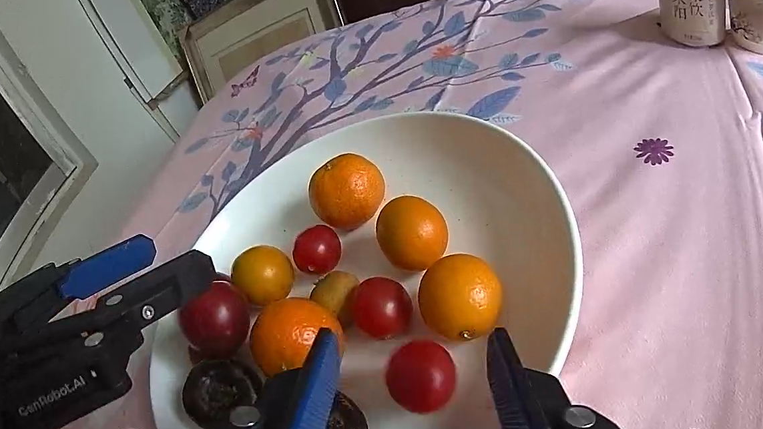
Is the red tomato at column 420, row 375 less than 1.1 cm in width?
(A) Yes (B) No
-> (B)
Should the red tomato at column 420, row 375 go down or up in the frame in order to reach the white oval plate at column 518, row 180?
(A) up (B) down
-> (A)
